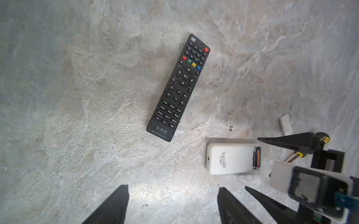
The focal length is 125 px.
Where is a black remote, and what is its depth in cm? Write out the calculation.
Location: (179, 87)
Endpoints: (157, 136), (200, 40)
Apparent span = √((200 - 157)² + (136 - 40)²) = 105 px
Actual span ≈ 17.4 cm
Distance = focal length × actual span / apparent span = 125 × 17.4 / 105 = 20.7 cm
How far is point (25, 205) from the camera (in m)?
0.17
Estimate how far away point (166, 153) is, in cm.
22.4
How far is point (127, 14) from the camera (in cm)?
20.3
